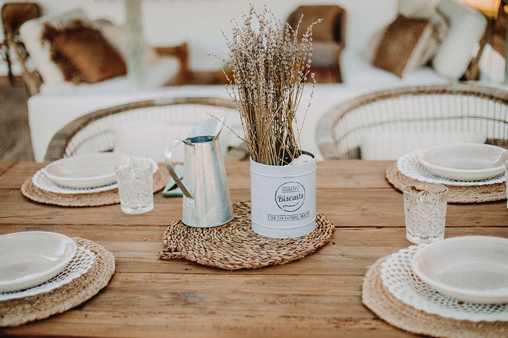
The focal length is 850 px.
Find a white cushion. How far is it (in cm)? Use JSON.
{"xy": [411, 143], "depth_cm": 269.2}
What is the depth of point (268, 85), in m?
1.699
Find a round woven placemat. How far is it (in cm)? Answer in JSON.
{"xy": [241, 243], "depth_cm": 177.5}
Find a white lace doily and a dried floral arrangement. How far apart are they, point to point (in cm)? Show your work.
White lace doily: at (61, 189), depth ≈ 211.7 cm
Dried floral arrangement: at (269, 83), depth ≈ 169.1 cm
Offset in the image plane ≈ 55.7 cm
Depth offset = 211.7 − 169.1 = 42.6 cm
Total distance = √(offset in the image plane² + depth offset²) = √(55.7² + 42.6²) = 70.1 cm
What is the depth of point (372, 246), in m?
1.764
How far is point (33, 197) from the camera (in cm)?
207.7
